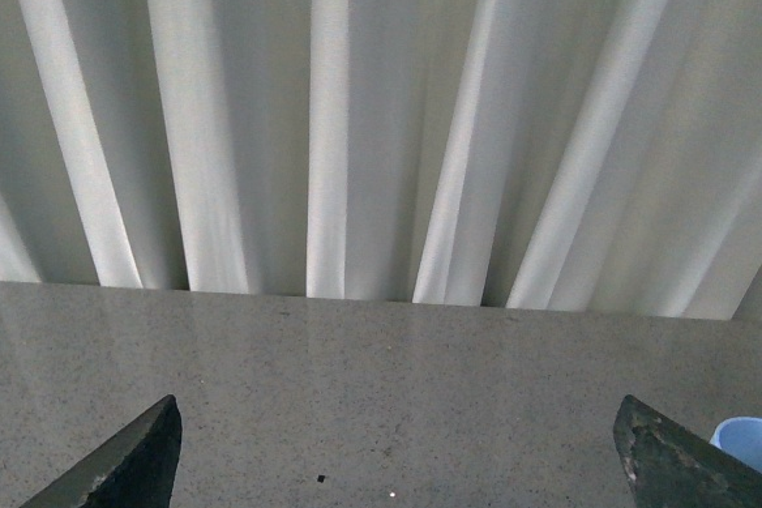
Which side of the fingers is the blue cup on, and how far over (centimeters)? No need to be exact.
26 cm right to line up with the blue cup.

